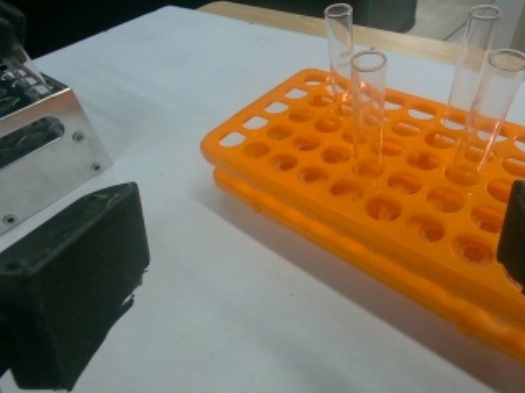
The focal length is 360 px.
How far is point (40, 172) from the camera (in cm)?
26.4
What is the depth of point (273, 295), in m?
0.206
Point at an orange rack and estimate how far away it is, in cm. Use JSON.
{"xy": [410, 225], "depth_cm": 17.4}
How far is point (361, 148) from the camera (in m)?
0.187
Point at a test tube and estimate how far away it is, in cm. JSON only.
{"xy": [502, 72], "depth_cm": 14.1}
